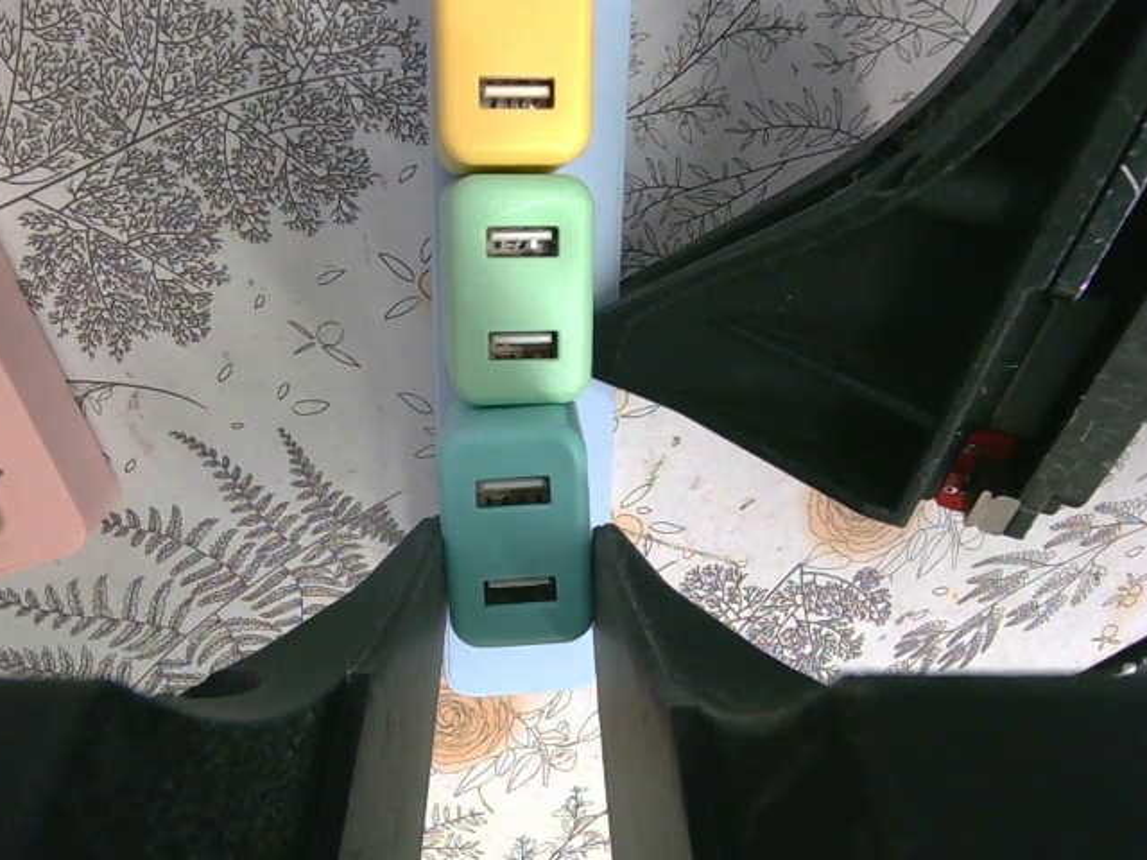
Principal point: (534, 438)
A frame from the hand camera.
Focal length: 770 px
> What is the position of the light blue power strip expressed in the camera frame? Axes: x right, y down, z forward. Answer in cm.
[0.0, 6.2, 20.9]
